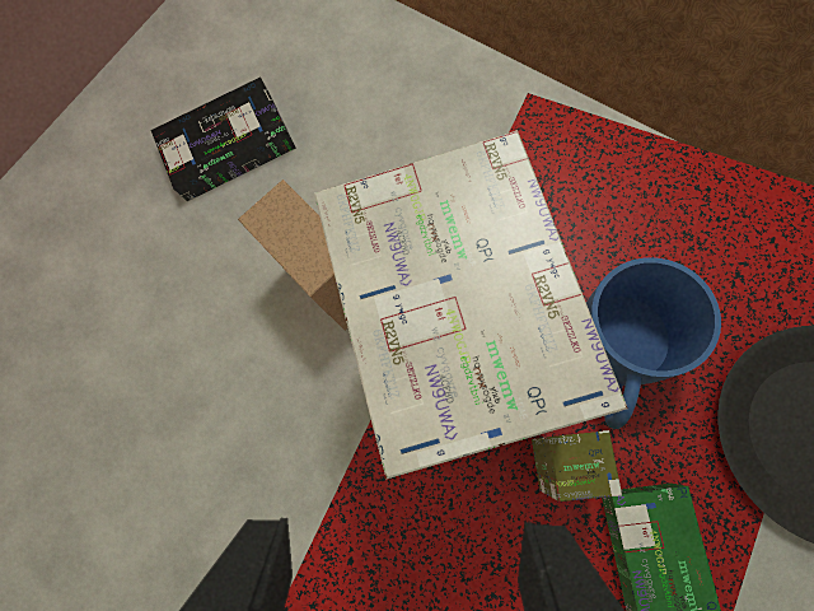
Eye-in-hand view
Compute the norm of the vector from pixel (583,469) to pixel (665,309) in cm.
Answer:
Around 17.2 cm.
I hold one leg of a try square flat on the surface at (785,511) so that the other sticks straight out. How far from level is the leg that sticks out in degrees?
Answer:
Around 65 degrees.
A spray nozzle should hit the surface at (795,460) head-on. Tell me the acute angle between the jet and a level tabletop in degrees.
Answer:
Around 90 degrees.
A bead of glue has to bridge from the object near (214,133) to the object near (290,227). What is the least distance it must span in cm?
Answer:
Around 10.4 cm.
